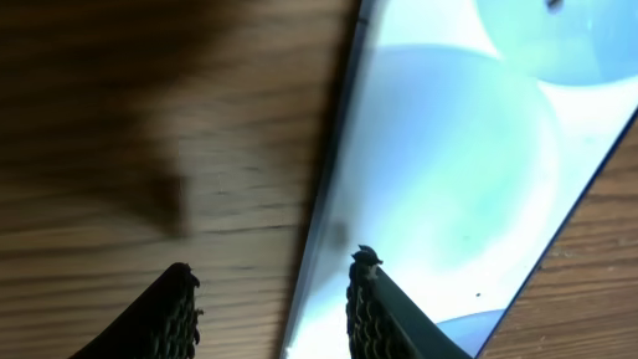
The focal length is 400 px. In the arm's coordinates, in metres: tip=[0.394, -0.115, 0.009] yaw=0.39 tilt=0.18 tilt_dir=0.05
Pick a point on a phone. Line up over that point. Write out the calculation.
Phone: pixel (502, 72)
Going straight down, the gripper lands at: (245, 239)
Offset right in the image ≈ 0.057 m
Offset up in the image ≈ 0.047 m
Image right, in the arm's axes = (cos(yaw), sin(yaw)) = (cos(0.39), sin(0.39)) = (0.925, 0.380)
Image up, in the arm's axes = (-sin(yaw), cos(yaw)) = (-0.380, 0.925)
Move = offset right × image right + offset up × image up = 0.057 × (0.925, 0.380) + 0.047 × (-0.380, 0.925) = (0.035, 0.065) m
Target = tip + move = (0.394, -0.115) + (0.035, 0.065) = (0.429, -0.050) m
Length of the move = √(0.035² + 0.065²) = 0.074 m
Lined up to begin with (within 0.02 m)? 0.074 ≥ 0.02, so no
